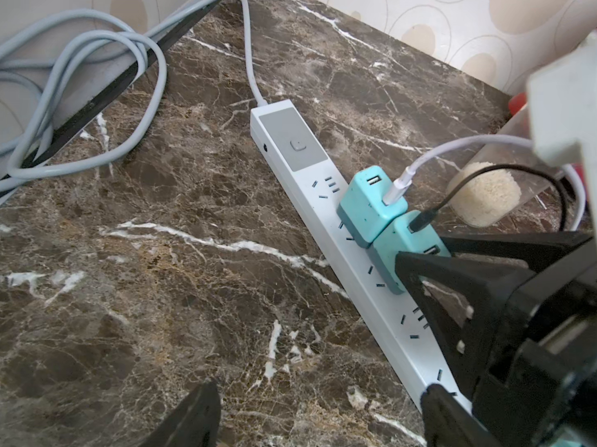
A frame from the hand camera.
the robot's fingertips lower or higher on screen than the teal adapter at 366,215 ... lower
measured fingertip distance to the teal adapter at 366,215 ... 126 mm
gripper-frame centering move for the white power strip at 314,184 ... 3 mm left, then 25 mm up
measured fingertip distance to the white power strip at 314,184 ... 172 mm
